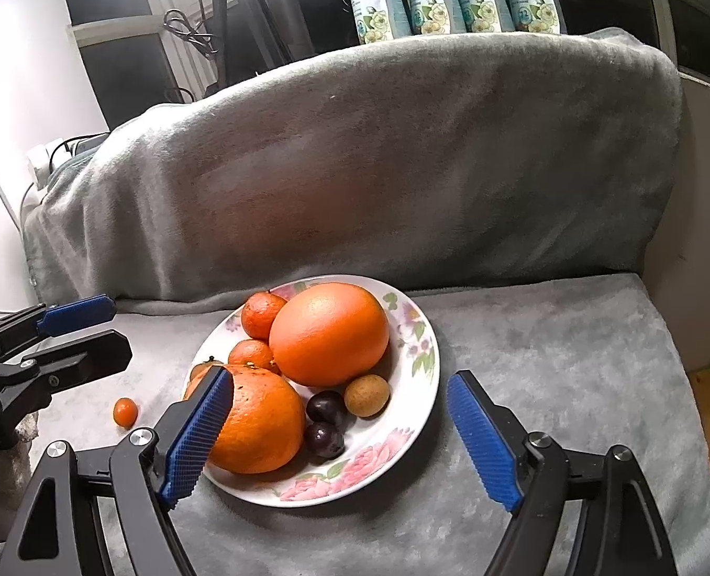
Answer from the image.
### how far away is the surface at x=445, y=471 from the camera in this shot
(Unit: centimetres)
About 15.2 centimeters.

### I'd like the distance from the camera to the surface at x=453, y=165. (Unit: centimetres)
About 19.3 centimeters.

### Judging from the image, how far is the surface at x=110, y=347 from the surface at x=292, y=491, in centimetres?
About 11.2 centimeters.

